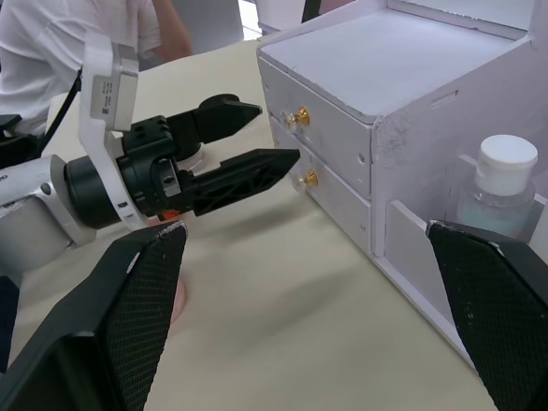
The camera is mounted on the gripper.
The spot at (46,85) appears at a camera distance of 91 centimeters.
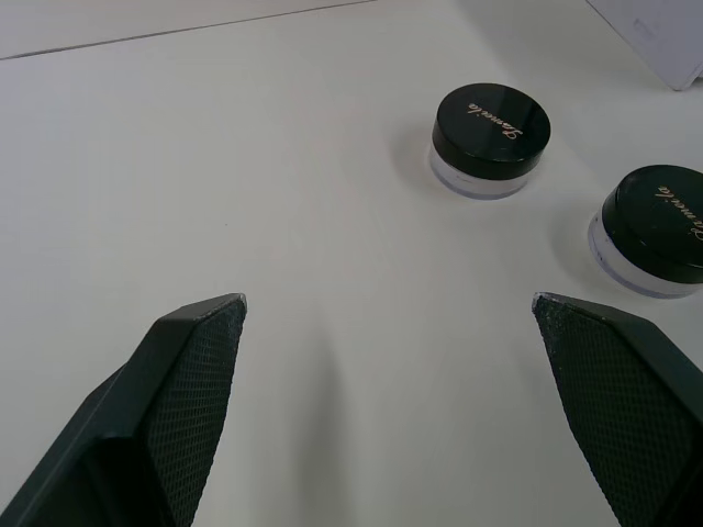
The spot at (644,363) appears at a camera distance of 7 centimeters.
